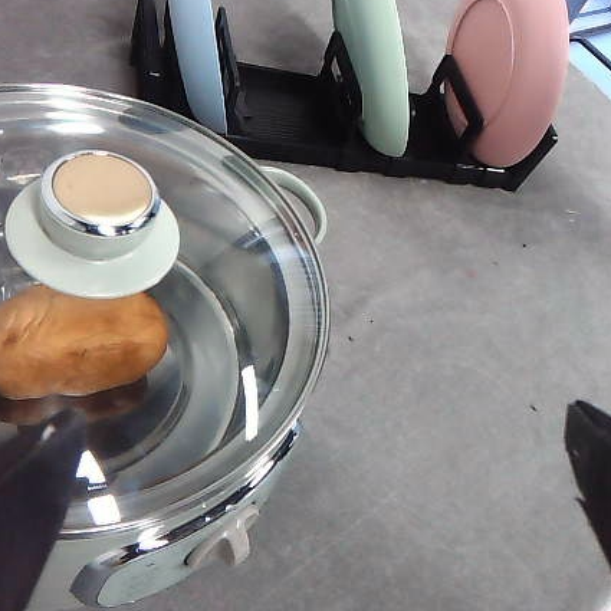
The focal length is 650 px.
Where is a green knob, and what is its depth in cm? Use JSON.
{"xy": [92, 201], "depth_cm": 26.3}
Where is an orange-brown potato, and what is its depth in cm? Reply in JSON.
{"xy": [68, 344], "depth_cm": 32.8}
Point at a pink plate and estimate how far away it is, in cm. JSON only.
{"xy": [512, 58], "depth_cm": 56.9}
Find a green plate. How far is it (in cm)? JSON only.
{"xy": [373, 45], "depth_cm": 51.0}
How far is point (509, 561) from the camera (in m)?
0.45
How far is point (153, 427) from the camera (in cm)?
38.5
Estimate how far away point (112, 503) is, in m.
0.26
